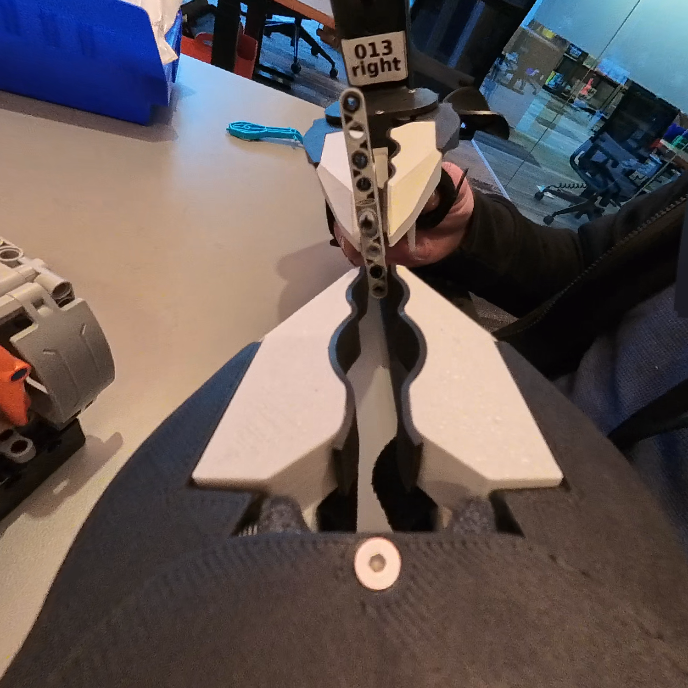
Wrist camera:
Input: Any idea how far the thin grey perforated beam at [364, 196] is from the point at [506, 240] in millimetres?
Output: The distance is about 243mm.
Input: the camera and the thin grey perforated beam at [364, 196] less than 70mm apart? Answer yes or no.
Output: No
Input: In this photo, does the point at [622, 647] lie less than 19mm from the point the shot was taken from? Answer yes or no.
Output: No
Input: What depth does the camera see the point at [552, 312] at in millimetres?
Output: Close to 301mm.
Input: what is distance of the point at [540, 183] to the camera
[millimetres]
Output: 2969mm.
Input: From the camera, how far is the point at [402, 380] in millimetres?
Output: Looks like 269mm.
